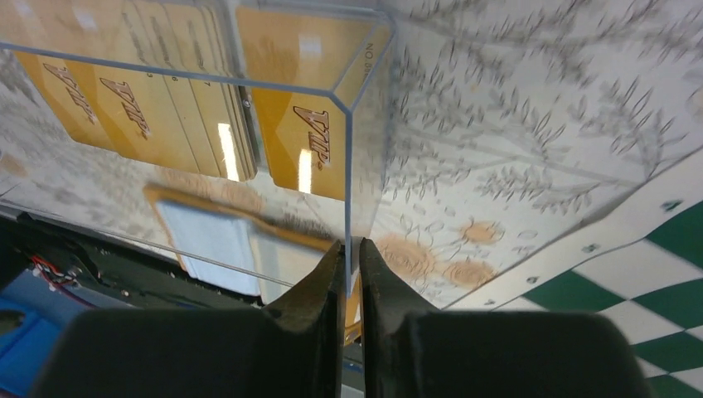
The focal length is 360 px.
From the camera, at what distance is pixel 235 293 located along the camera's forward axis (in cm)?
32.8

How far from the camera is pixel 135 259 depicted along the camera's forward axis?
1.128ft

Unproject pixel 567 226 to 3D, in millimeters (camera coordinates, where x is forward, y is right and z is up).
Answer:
(167, 99, -11)

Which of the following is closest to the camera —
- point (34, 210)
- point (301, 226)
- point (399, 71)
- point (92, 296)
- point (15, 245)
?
point (399, 71)

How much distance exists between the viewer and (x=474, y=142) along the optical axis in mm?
150

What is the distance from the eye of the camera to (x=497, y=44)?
12.1cm

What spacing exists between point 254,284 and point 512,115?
0.223 metres

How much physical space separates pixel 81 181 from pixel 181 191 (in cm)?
9.7

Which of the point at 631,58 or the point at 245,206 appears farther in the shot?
the point at 245,206

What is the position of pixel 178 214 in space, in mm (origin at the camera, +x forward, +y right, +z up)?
(248, -122, -8)

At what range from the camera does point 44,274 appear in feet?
1.511

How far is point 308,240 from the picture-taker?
22.4 centimetres

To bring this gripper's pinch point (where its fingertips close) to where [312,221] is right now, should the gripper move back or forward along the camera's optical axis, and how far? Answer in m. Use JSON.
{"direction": "forward", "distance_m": 0.072}

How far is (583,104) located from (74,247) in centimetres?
43.7

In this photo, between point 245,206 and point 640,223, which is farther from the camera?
point 245,206

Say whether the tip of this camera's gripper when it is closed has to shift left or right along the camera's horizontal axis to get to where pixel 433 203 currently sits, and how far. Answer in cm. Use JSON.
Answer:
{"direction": "right", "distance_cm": 4.1}

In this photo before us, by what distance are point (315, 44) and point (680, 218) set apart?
0.162m

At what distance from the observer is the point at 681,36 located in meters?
0.106

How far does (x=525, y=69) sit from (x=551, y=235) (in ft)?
0.285

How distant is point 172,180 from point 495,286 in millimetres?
214

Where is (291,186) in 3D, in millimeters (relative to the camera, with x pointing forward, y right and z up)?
(186, -33, 8)

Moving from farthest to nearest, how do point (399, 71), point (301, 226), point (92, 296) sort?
point (92, 296) → point (301, 226) → point (399, 71)

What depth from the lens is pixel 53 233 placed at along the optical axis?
350 millimetres

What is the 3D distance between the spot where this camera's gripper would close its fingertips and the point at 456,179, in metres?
0.059

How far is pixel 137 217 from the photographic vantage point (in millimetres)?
284

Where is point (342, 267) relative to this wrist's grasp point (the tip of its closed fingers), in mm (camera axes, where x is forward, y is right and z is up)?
(-36, -3, -2)

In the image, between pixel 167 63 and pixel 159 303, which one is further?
pixel 159 303
